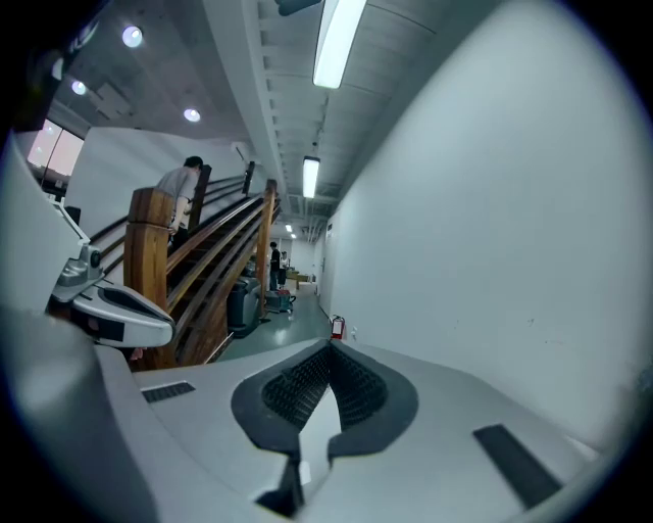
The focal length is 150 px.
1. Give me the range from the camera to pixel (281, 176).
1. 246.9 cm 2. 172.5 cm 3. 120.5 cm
1.
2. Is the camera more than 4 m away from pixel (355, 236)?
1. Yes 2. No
2.
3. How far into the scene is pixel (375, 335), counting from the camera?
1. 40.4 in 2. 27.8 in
1.
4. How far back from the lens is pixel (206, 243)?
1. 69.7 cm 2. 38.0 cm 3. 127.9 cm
3.
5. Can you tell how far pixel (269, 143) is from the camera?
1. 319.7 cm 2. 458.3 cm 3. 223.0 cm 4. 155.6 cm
4.
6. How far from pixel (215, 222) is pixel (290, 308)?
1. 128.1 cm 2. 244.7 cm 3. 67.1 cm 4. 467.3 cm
2.
